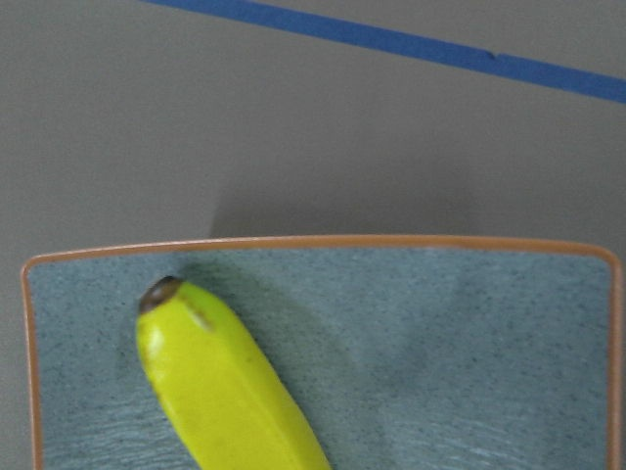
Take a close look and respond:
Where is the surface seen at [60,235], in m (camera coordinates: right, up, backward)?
(-0.134, 0.001, -0.240)

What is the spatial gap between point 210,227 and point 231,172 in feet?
0.10

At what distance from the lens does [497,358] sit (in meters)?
0.17

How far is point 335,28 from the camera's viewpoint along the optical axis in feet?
0.71

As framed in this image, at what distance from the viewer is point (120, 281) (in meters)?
0.18

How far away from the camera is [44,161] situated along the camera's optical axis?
9.41 inches

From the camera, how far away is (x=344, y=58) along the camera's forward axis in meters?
0.22

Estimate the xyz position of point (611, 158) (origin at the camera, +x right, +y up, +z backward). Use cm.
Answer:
(13.6, 3.6, -20.6)

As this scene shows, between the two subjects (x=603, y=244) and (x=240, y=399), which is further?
(x=603, y=244)

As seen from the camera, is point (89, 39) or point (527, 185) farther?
point (89, 39)

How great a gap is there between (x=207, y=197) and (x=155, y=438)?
11.2 cm

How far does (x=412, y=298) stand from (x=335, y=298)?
30 mm

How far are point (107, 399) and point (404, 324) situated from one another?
125 millimetres

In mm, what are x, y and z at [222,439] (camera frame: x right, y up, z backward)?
(-33, -74, -167)

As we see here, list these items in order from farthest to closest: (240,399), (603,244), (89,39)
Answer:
(89,39) > (603,244) > (240,399)

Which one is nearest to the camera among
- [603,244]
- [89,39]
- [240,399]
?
[240,399]

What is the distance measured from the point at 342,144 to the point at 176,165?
0.09m

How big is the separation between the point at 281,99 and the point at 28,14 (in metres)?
0.14

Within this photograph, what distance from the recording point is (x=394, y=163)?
21.7cm

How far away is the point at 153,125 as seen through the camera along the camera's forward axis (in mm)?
231

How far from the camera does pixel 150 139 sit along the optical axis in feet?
0.76

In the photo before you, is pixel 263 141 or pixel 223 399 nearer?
pixel 223 399

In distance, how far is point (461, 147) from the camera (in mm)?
213
